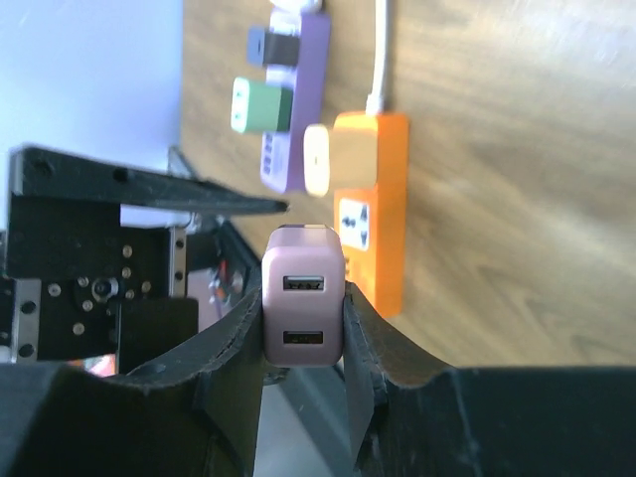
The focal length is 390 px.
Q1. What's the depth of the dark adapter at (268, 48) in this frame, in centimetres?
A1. about 31.1 cm

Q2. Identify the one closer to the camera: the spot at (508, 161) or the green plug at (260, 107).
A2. the spot at (508, 161)

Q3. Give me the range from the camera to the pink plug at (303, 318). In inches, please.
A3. about 4.2 in

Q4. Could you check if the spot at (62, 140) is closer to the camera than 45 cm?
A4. no

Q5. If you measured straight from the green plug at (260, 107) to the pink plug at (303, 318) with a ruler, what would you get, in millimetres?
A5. about 260 mm

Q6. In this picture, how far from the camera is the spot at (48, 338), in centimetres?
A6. about 19.3 cm

